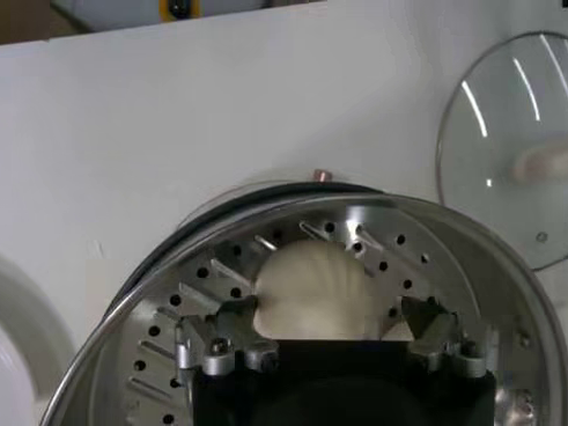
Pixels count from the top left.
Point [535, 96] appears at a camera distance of 42.9 cm.
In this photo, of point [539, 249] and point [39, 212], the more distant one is point [539, 249].
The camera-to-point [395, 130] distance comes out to 40.3 cm.
